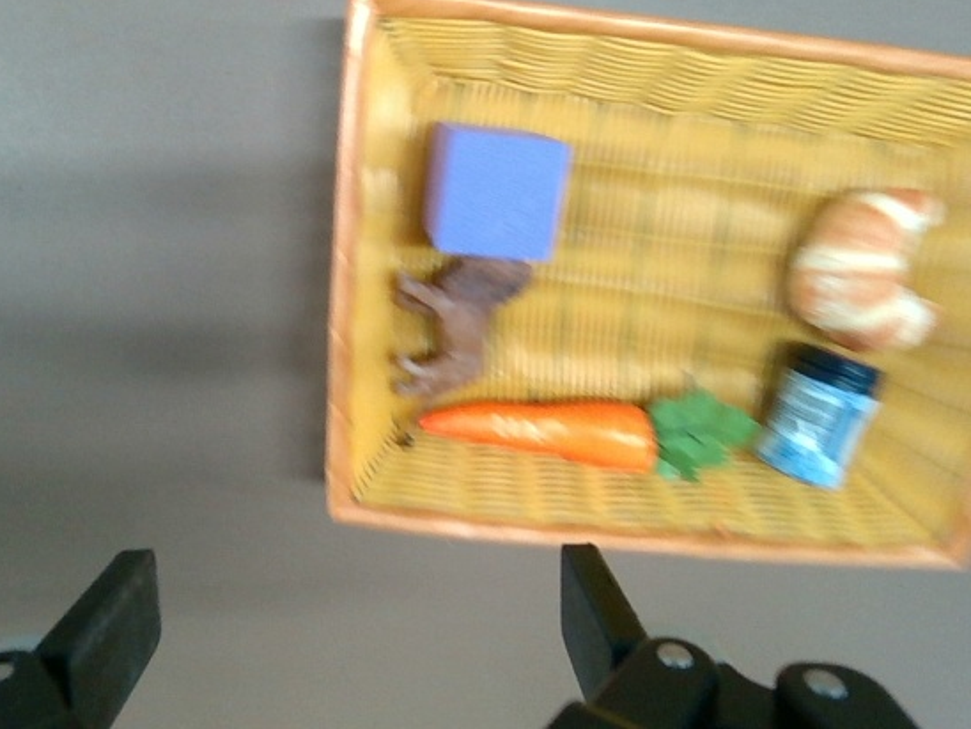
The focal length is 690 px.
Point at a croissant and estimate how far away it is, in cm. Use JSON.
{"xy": [847, 290], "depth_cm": 38.5}
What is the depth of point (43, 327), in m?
0.417
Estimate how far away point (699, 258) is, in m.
0.421
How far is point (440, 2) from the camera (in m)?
0.317
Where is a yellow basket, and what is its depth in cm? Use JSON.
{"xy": [713, 133], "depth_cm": 40.2}
